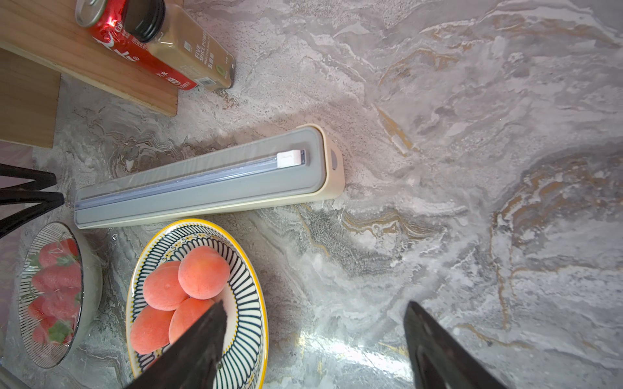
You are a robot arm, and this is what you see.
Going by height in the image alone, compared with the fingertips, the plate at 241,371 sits lower.
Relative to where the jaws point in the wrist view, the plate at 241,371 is 17 cm down.
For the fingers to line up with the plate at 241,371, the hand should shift 8 cm left.
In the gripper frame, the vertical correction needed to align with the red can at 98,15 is 13 cm up.
